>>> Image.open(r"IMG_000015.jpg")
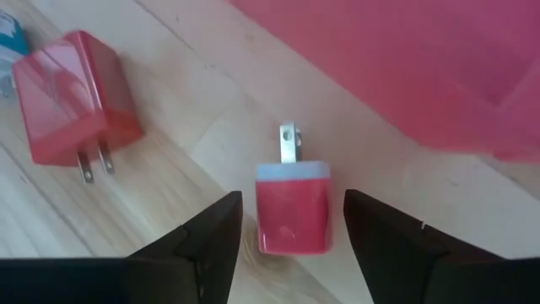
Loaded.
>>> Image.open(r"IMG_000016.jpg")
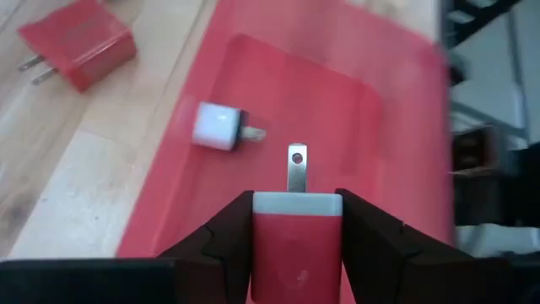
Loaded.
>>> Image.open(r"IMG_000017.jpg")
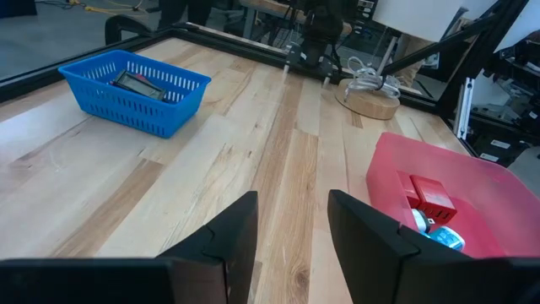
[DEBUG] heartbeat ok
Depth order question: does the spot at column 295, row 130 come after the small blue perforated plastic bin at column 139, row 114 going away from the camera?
Yep
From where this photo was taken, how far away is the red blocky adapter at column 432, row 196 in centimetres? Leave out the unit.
33.3
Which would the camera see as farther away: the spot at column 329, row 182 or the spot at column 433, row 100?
spot at column 433, row 100
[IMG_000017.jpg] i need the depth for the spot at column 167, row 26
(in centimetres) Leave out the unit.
70.6
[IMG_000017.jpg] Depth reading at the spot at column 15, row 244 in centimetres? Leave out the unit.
20.3
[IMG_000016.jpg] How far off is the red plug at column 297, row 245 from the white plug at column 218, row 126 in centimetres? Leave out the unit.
12.7
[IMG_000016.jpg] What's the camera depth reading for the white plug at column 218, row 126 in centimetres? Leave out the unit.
19.3
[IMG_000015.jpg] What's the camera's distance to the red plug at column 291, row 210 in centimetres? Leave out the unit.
9.7
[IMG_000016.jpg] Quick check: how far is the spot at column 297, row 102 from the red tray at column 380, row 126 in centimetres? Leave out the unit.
9.0
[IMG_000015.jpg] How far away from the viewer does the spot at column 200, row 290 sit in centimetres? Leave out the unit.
6.1
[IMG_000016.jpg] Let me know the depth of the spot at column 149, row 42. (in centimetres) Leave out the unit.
22.9
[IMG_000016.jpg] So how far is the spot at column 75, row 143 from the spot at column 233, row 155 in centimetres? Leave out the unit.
11.1
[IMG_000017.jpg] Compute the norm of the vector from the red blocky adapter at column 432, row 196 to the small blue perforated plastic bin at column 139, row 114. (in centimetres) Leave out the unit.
37.1
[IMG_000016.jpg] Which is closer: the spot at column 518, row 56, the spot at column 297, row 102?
spot at column 297, row 102
